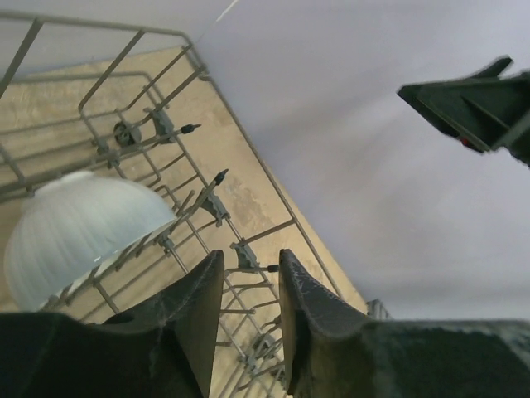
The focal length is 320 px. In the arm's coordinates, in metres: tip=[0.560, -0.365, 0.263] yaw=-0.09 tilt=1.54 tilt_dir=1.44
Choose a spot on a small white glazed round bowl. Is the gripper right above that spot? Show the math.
Small white glazed round bowl: at (84, 217)
Where the gripper would land: (55, 351)
Gap right in the image ≈ -0.051 m (measured parallel to the ground, though from here the point appears right of the landing spot)
Gap up in the image ≈ 0.043 m
Image right, in the arm's axes = (cos(yaw), sin(yaw)) = (cos(-0.09), sin(-0.09)) = (0.996, -0.090)
Image up, in the arm's axes = (-sin(yaw), cos(yaw)) = (0.090, 0.996)
Move = gap right * image right + gap up * image up = -0.051 * (0.996, -0.090) + 0.043 * (0.090, 0.996) = (-0.047, 0.047) m
New position = tip + move = (0.560, -0.365) + (-0.047, 0.047) = (0.513, -0.318) m
Length of the move = sqrt((-0.047)^2 + 0.047^2) = 0.066 m
Lined up (within 0.02 m)? 0.066 >= 0.02, so no
